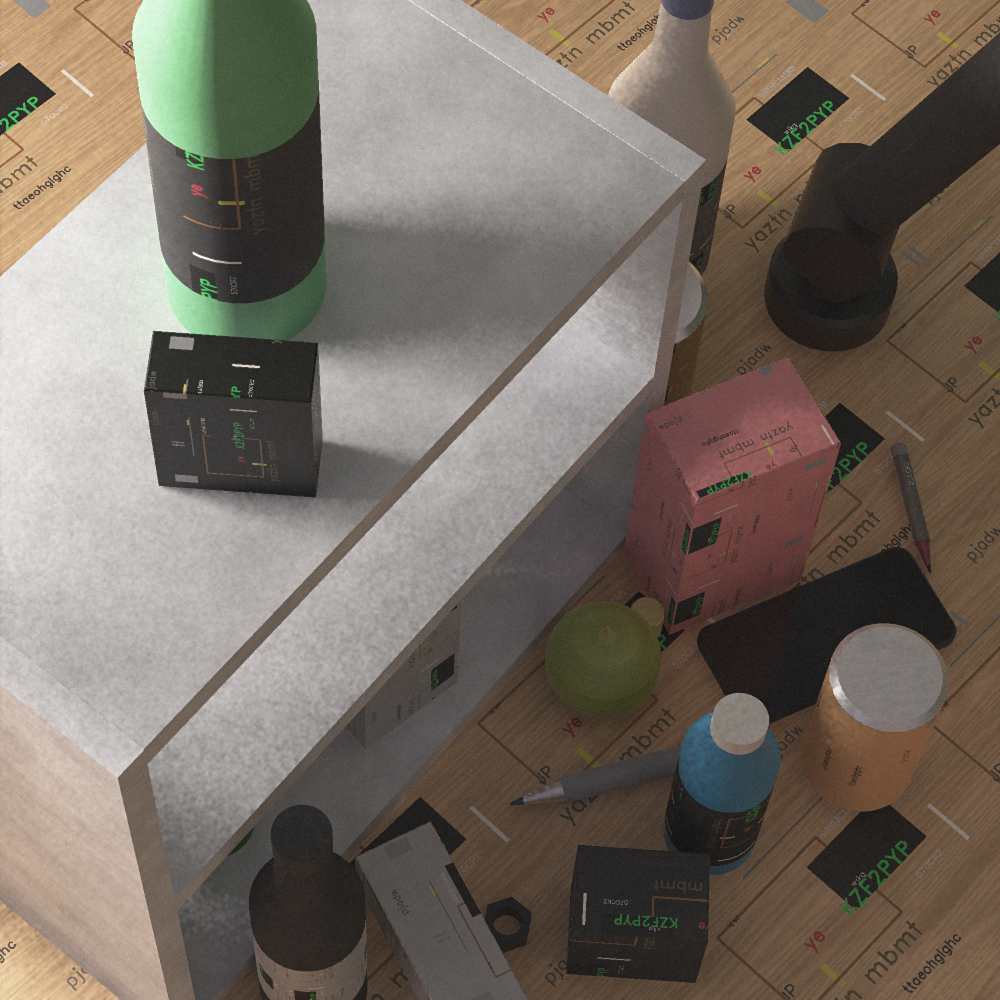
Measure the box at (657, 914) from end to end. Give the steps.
Real span ~ 7.6 cm
Edge pixels: (570, 909), (708, 918)
Span in the image = sqrt((708 - 570)**2 + (918 - 909)**2) = 138 px
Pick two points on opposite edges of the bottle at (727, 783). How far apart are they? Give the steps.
Real span ~ 5.3 cm
Edge pixels: (676, 768), (770, 796)
Span in the image = sqrt((770 - 676)**2 + (796 - 768)**2) = 98 px
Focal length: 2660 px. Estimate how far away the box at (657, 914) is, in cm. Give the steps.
Distance from the camera = focal length * real span / span in the image = 2660 * 7.6 / 138 = 146.5 cm
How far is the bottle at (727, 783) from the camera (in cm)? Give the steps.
Distance from the camera = focal length * real span / span in the image = 2660 * 5.3 / 98 = 143.9 cm
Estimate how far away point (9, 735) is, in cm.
121.1
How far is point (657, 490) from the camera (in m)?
1.52
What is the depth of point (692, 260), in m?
1.65
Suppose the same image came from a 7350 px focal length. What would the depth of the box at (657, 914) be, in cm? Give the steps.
Distance from the camera = focal length * real span / span in the image = 7350 * 7.6 / 138 = 404.8 cm
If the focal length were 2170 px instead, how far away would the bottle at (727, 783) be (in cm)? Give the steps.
Distance from the camera = focal length * real span / span in the image = 2170 * 5.3 / 98 = 117.4 cm
